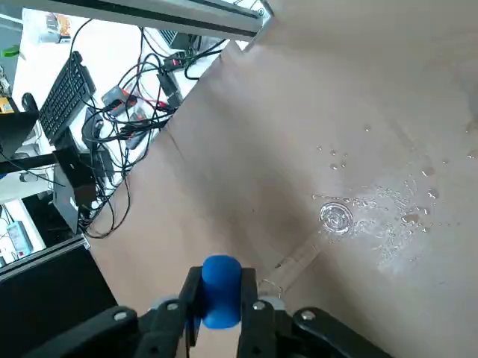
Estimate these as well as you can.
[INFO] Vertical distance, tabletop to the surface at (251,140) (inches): 0
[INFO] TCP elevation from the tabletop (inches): 15
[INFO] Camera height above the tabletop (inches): 19
